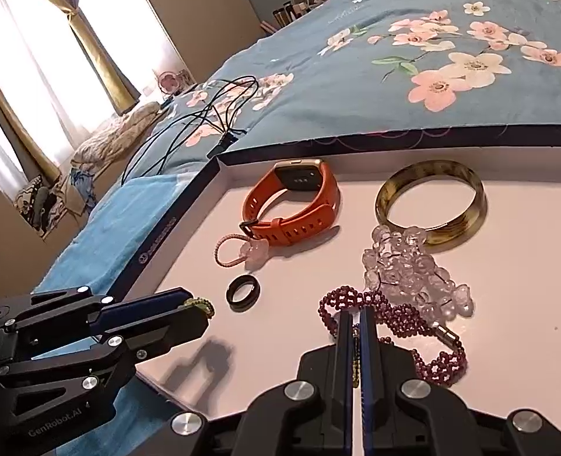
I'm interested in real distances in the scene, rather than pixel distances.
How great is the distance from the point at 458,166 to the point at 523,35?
521 millimetres

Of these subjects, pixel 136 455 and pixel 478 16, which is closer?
pixel 136 455

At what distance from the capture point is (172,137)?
35.01 inches

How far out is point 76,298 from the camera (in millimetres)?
188

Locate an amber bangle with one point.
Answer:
(429, 205)

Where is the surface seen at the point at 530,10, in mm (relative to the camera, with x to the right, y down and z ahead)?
(508, -482, 524)

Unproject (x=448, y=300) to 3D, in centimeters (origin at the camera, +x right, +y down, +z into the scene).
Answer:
(7.0, 3.1, 13.7)

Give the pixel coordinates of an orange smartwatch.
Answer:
(291, 202)

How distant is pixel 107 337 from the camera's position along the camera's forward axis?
0.492 feet

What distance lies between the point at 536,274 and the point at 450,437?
0.355 feet

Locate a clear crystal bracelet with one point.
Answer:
(409, 275)

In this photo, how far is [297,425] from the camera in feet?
0.233

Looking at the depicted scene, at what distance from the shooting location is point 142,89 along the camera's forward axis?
240.7cm

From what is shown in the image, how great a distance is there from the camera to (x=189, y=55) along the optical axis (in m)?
2.284

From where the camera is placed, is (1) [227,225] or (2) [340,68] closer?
(1) [227,225]

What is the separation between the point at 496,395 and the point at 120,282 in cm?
24.8

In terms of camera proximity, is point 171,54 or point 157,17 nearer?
point 157,17

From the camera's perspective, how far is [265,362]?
17.2 centimetres

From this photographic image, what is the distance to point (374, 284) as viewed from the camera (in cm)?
16.3

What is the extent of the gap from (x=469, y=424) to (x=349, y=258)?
135mm

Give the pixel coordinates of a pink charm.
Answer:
[245, 252]

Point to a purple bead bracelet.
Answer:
(409, 325)

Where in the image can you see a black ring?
[242, 293]
